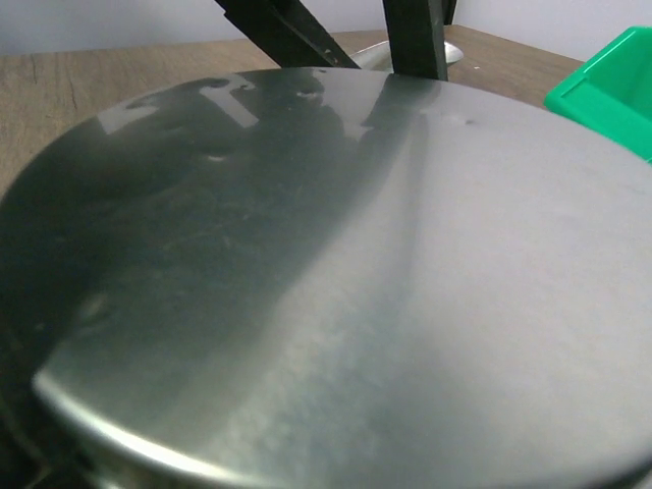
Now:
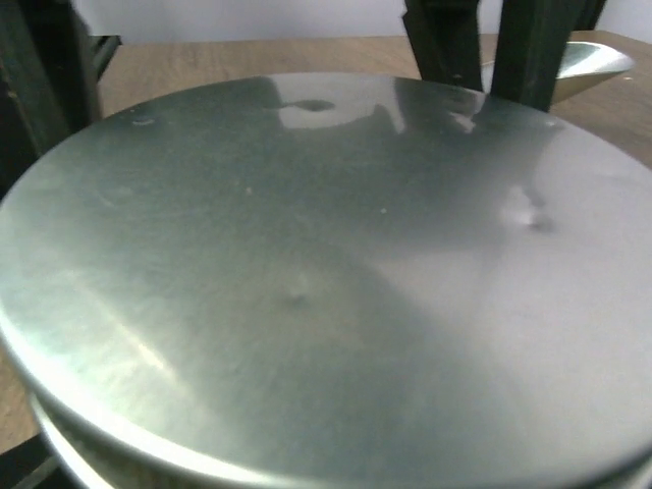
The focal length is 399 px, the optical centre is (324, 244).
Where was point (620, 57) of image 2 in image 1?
[451, 49]
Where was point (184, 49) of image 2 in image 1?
[22, 62]
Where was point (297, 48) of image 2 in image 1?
[158, 55]
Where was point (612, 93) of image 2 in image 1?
[464, 81]
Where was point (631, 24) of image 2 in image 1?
[477, 19]
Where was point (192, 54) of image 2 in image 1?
[30, 67]
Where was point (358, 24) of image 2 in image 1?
[225, 27]
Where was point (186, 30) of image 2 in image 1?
[25, 39]
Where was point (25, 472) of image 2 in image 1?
on the gripper
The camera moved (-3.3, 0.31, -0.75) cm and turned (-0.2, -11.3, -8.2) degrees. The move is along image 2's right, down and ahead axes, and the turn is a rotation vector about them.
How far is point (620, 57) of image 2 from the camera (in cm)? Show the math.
Match in image 1: (451, 49)
Lens distortion: small
Corrected for the turn = (451, 49) rotated by (0.2, 11.3, 8.2) degrees = (575, 56)
Shift in x = 575 - 620 = -45 px
Pixels from centre = 575 - 324 = 251 px
Depth = (focal length × move right - pixels from centre × move ahead) / shift = (399 × (-3.3) - 251 × (-0.75)) / (-45) = (-1316.7 - (-188.25)) / (-45) = -1128.45 / (-45) = 25.1 cm
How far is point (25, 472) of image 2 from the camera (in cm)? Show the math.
Match in image 1: it moves with the camera, so can't triangulate
Depth by eye ≈ 5.2 cm
